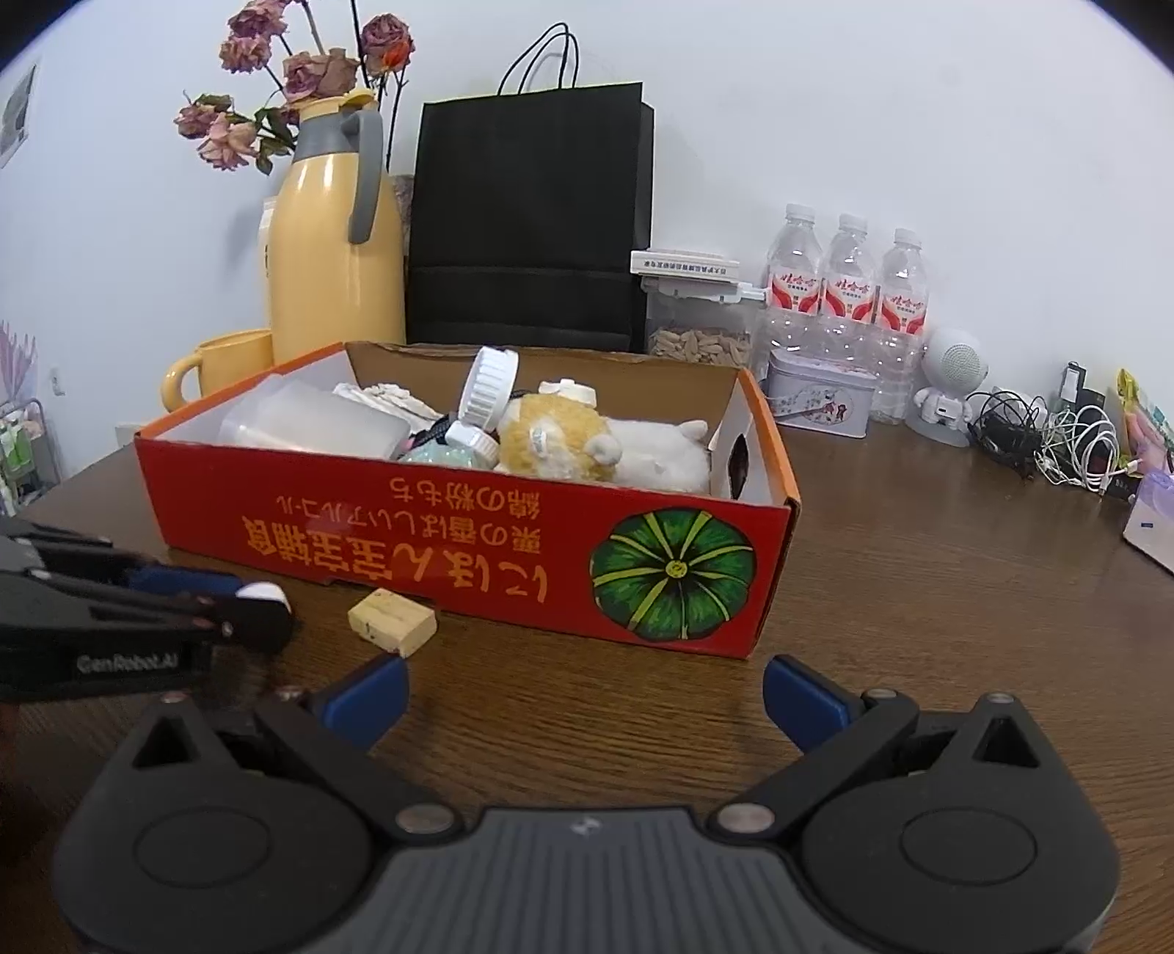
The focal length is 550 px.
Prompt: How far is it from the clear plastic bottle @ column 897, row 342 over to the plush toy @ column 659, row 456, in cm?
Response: 40 centimeters

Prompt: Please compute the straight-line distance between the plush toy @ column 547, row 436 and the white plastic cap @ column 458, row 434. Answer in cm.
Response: 5 centimeters

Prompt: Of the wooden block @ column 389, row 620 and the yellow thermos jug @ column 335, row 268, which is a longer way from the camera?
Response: the yellow thermos jug

